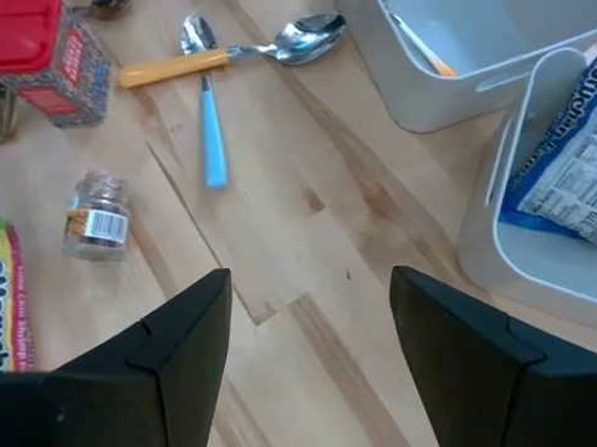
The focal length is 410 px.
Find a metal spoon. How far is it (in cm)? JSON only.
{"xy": [306, 37], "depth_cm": 31.6}
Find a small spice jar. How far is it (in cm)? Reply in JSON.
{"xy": [97, 225], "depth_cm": 26.6}
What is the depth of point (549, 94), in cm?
25.0
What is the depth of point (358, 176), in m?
0.30
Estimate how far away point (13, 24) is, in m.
0.26
